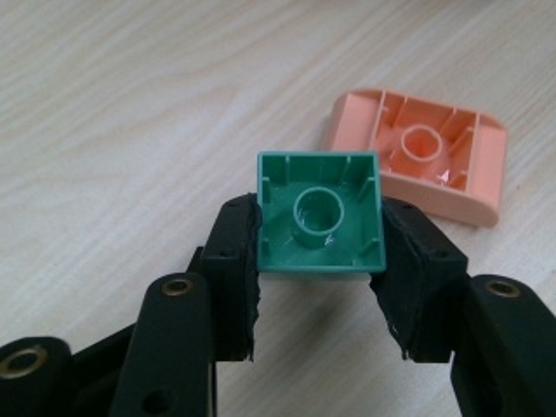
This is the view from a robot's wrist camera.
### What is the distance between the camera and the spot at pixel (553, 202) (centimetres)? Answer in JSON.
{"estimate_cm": 13.5}

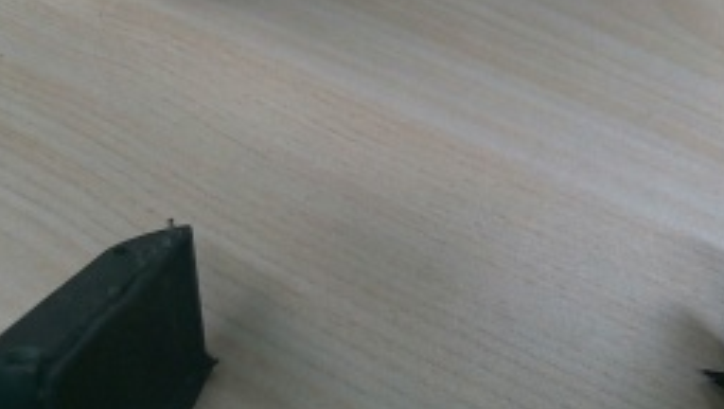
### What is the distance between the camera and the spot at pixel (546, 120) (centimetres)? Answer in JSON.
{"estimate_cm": 12.0}

